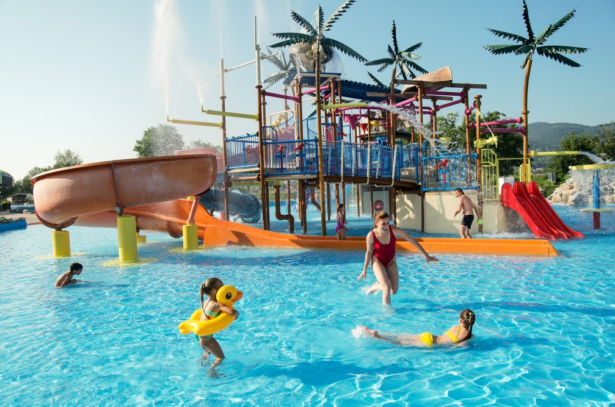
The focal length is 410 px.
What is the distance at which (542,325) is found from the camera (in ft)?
16.5

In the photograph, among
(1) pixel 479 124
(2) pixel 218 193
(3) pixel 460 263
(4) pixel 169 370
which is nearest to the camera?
(4) pixel 169 370

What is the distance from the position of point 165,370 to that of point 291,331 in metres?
1.57

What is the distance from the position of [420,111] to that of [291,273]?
30.4 feet

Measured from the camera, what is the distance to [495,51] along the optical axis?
19.1 metres

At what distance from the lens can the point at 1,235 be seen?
1902 cm

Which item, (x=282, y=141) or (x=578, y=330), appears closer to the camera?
(x=578, y=330)

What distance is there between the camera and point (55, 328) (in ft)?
17.8

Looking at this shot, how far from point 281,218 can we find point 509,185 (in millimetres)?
7771

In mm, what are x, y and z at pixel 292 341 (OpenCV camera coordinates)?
(-170, 1602, 4793)

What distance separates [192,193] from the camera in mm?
11180

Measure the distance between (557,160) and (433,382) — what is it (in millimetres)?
49515

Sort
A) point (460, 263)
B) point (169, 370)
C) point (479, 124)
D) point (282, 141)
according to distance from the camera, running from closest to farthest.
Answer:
point (169, 370)
point (460, 263)
point (282, 141)
point (479, 124)

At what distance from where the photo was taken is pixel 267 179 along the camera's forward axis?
13.0m

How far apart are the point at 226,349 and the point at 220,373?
55cm

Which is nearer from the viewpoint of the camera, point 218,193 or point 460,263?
point 460,263

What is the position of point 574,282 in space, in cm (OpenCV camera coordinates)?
(448, 133, 693)

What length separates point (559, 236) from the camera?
12031 mm

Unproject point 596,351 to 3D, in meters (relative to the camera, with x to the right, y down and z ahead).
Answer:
(2.96, 1.52, 4.22)

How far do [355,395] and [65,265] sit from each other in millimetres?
9116

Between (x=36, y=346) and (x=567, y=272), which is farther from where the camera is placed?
(x=567, y=272)

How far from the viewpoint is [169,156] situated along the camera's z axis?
10.3 m

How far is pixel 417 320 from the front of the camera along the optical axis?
5352 millimetres
